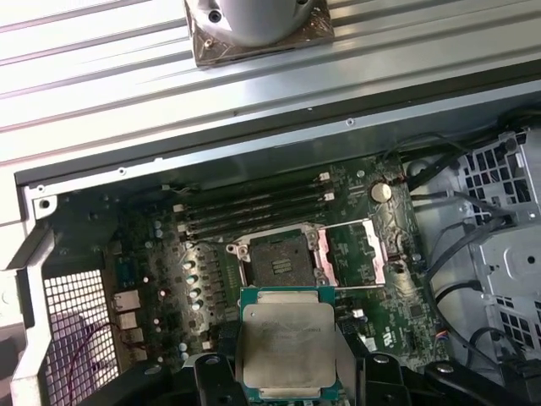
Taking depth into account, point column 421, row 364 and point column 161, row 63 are 425 millimeters apart.
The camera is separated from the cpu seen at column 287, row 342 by 154 millimeters.
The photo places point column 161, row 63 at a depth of 384 millimeters.
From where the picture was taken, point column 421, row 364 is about 328 millimeters away.
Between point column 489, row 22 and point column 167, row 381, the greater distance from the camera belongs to point column 489, row 22.
